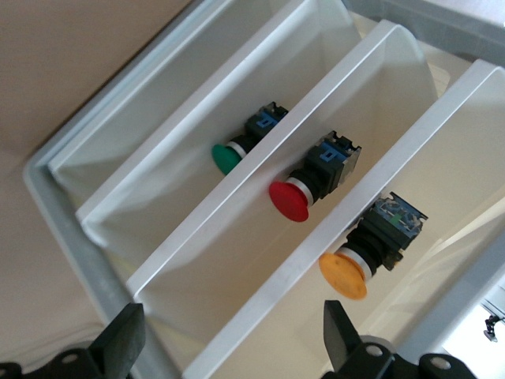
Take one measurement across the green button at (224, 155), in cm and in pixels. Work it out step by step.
Physical size ~ 2.1 cm
Edges: (216, 164), (232, 148)
Apparent size = sqrt((232 - 216)**2 + (164 - 148)**2) = 23 px
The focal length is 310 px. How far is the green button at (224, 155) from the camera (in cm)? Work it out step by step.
Depth = focal length * physical size / apparent size = 310 * 2.1 / 23 = 28.3 cm
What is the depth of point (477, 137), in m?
0.233
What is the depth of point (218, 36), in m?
0.272
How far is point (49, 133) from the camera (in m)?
0.256
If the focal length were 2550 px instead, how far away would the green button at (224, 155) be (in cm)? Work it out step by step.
Depth = focal length * physical size / apparent size = 2550 * 2.1 / 23 = 232.8 cm
